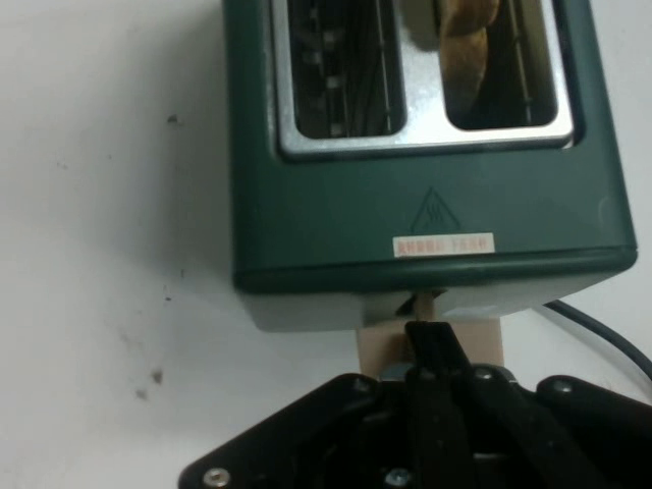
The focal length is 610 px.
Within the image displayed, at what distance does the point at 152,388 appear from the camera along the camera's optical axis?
1.105ft

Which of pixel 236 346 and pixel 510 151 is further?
pixel 236 346

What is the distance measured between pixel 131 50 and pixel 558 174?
283mm

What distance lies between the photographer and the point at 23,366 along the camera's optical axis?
0.34m

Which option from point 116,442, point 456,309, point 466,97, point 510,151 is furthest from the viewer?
point 116,442

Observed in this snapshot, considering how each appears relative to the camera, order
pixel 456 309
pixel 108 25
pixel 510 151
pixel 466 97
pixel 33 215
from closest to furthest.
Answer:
pixel 510 151 → pixel 466 97 → pixel 456 309 → pixel 33 215 → pixel 108 25

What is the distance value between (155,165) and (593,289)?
0.27m

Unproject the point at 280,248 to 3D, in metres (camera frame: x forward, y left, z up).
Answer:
(0.189, 0.014, -0.001)

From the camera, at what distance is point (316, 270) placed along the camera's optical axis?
0.19 meters

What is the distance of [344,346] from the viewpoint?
1.136 feet

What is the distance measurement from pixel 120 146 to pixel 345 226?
0.22 m

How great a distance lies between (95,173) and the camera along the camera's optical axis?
362mm

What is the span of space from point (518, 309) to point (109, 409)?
218mm

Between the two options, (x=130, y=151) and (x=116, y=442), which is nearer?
(x=116, y=442)

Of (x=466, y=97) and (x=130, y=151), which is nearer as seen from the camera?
(x=466, y=97)

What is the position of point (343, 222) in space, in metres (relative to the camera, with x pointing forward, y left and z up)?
(0.191, -0.005, 0.007)

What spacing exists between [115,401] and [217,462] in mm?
249

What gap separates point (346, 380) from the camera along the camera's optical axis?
13.8 cm

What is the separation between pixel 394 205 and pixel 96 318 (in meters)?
0.22

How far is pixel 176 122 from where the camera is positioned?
371 millimetres

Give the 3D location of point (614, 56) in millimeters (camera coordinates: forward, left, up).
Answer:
(395, -183, 119)

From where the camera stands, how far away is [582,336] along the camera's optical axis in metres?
0.35

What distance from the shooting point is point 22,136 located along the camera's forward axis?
0.36 m
